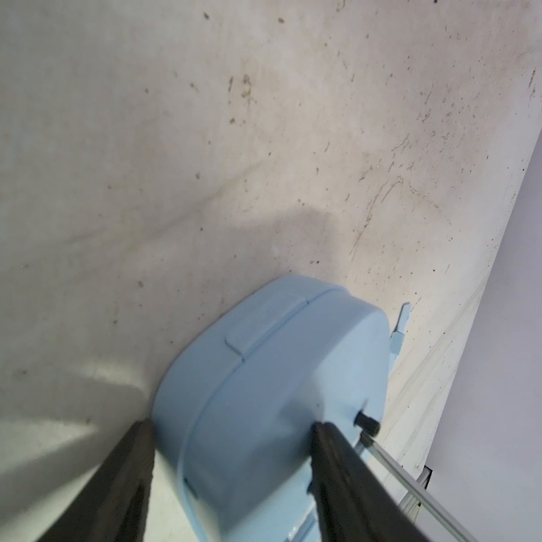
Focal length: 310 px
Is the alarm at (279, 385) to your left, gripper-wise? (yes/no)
No
